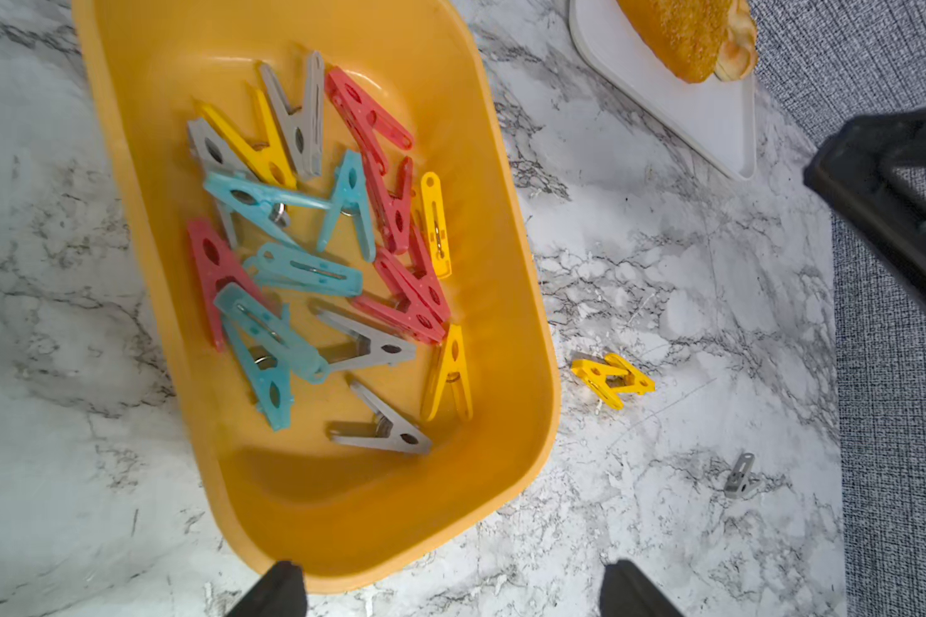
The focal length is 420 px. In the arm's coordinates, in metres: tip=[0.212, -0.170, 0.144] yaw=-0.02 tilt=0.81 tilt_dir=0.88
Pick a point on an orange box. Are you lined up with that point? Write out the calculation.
Orange box: at (351, 513)
Going straight down, the gripper lands at: (296, 485)
Offset right in the image ≈ 0.023 m
Offset up in the image ≈ -0.013 m
Image right, in the arm's axes = (cos(yaw), sin(yaw)) = (cos(-0.02), sin(-0.02)) = (1.000, -0.020)
Image up, in the arm's axes = (-sin(yaw), cos(yaw)) = (0.020, 1.000)
Move = offset right * image right + offset up * image up = 0.023 * (1.000, -0.020) + (-0.013) * (0.020, 1.000) = (0.023, -0.013) m
Target = tip + move = (0.212, -0.170) + (0.023, -0.013) = (0.235, -0.183) m
Length of the move = sqrt(0.023^2 + (-0.013)^2) = 0.026 m
Lined up (within 0.02 m)? 0.026 >= 0.02, so no
